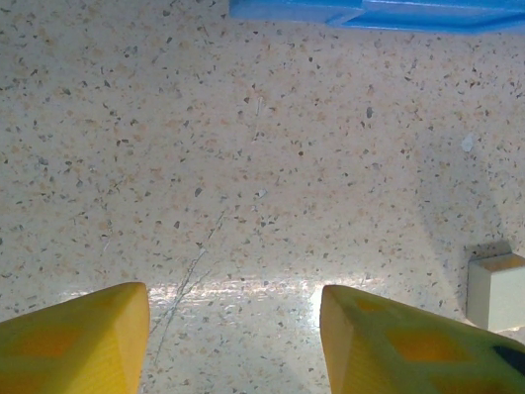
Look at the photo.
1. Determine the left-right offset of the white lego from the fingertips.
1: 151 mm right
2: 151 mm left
1
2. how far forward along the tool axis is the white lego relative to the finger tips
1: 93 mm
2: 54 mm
1
